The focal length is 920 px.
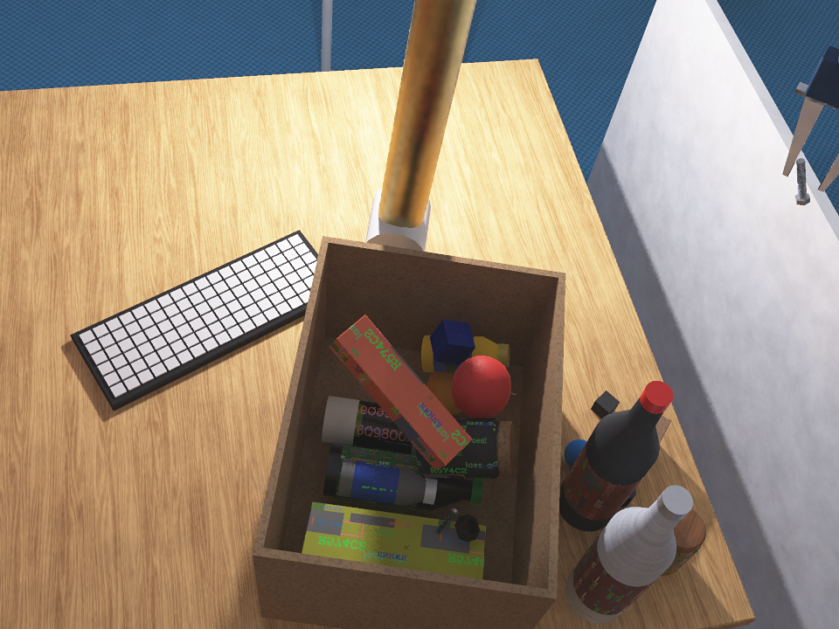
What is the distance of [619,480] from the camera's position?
1.040 meters

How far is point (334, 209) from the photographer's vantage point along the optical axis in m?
1.424

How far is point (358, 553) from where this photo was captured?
3.357ft

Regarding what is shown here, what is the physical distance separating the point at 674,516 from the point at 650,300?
94.6cm

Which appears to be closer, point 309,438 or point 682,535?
point 682,535

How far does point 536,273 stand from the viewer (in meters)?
1.119

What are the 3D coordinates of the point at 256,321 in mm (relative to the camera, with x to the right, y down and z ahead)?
(-226, 10, 1277)

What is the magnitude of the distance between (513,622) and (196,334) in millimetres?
578

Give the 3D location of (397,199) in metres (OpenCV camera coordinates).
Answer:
(-0.028, -0.143, 1.148)

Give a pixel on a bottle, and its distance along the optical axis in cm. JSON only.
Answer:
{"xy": [627, 557], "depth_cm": 95.4}

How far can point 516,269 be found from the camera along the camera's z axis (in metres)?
1.118

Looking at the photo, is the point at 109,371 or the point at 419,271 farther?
the point at 109,371

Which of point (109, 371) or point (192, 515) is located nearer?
point (192, 515)

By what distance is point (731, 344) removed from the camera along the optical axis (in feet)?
4.940

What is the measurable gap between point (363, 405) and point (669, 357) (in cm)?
77.4

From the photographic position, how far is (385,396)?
3.306 feet

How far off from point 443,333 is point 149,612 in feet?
1.556

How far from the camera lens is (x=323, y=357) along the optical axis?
1273 mm

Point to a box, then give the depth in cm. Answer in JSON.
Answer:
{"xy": [400, 393], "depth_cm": 101.4}
